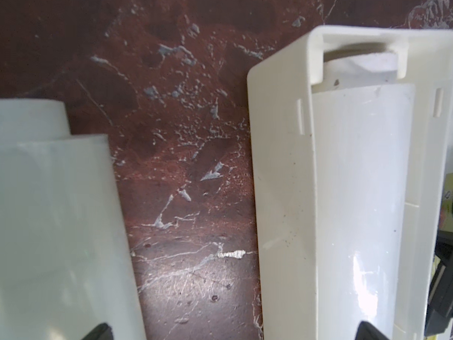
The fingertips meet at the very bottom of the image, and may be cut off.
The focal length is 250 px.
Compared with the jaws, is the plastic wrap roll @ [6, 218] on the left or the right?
left
